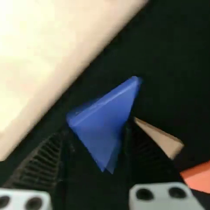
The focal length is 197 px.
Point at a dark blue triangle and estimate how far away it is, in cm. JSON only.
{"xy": [103, 125], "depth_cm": 11.4}
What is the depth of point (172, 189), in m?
0.078
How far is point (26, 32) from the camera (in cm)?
10.0
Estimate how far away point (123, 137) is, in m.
0.117
